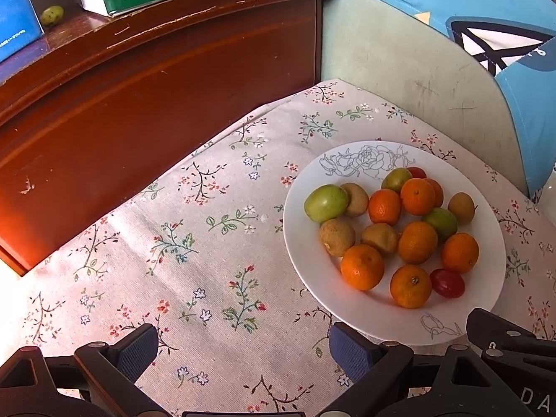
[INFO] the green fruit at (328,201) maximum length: 3.6 centimeters
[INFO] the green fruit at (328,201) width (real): 2.6 centimeters
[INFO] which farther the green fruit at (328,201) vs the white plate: the white plate
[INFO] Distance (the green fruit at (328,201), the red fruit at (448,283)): 11.1 centimeters
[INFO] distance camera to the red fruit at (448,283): 19.6 centimeters
